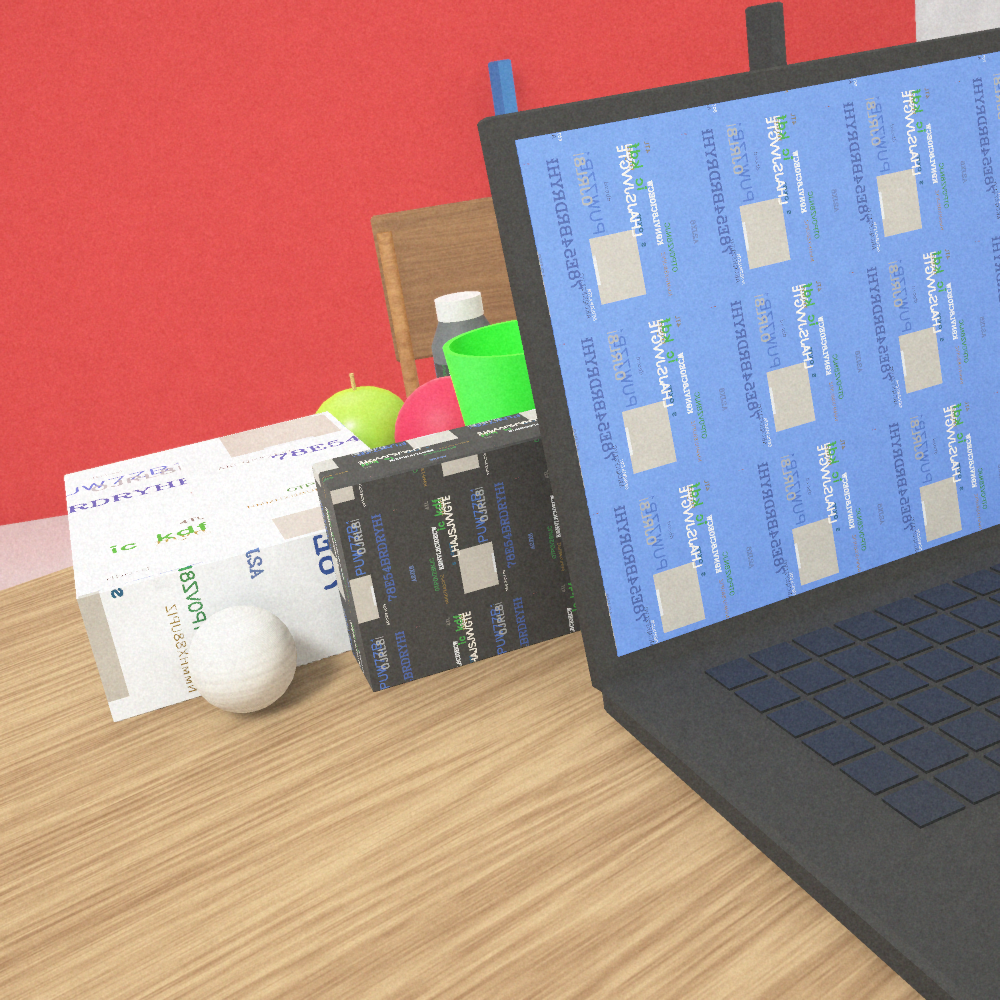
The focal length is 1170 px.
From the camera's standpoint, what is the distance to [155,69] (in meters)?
3.18

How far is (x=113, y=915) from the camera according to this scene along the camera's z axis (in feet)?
1.20

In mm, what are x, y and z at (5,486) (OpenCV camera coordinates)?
(-1494, -41, 3543)

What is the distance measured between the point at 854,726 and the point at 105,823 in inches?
10.21

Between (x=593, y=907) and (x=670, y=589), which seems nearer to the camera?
(x=593, y=907)

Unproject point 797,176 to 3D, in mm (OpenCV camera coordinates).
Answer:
(109, -119, 431)

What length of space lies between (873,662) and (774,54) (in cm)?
191.4

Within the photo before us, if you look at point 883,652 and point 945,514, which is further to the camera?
point 945,514

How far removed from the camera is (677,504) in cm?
42.9

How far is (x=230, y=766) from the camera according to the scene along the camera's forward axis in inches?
17.20

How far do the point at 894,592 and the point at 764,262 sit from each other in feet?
0.46

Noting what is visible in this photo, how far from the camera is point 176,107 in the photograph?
321.2 cm

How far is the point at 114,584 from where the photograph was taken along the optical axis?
47.0cm

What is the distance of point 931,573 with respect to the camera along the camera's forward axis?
471 mm

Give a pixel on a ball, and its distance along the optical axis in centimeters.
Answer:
(242,659), 45.1 centimeters

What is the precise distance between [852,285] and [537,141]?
138 mm

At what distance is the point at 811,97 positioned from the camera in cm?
42.9

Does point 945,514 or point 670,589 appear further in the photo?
point 945,514
